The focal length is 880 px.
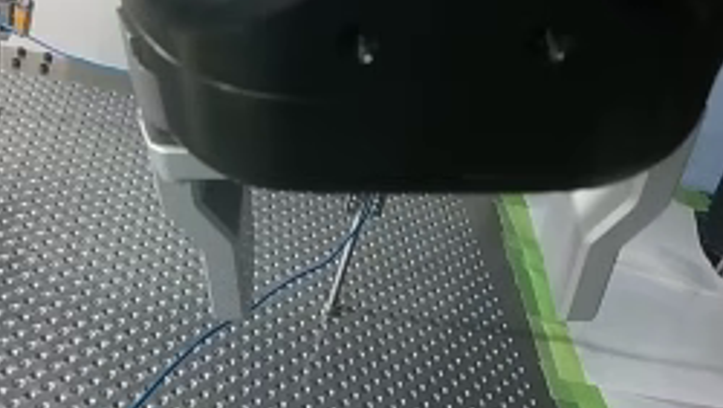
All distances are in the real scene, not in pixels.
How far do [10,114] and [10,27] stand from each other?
12.0 cm

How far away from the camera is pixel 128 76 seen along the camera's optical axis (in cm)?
104.7

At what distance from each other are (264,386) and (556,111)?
23.83 inches

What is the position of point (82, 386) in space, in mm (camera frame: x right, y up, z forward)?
(-201, -131, 619)

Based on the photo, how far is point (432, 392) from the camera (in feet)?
2.36

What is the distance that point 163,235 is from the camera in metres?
0.80

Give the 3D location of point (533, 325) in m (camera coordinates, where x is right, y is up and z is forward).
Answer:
(0.165, -0.117, 0.841)

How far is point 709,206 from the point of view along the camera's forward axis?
120.2cm

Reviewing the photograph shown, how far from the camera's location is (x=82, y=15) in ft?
4.83

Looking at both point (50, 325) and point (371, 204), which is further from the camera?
point (371, 204)

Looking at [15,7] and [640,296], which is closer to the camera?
[15,7]

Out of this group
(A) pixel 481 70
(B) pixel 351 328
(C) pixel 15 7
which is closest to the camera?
(A) pixel 481 70

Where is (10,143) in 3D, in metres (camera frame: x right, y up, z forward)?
(-0.345, 0.059, 0.861)

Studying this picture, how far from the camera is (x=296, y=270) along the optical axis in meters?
0.81

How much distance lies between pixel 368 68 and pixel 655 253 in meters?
1.04

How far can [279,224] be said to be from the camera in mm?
868

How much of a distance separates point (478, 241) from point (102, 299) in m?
0.42

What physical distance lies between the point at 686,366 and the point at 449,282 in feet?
0.80

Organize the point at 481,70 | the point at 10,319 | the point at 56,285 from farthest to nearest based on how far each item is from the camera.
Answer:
the point at 56,285
the point at 10,319
the point at 481,70

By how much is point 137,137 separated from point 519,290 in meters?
0.43

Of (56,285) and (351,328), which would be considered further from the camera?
(351,328)

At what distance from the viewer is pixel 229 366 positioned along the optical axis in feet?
2.23

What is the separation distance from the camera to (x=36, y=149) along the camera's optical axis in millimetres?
864
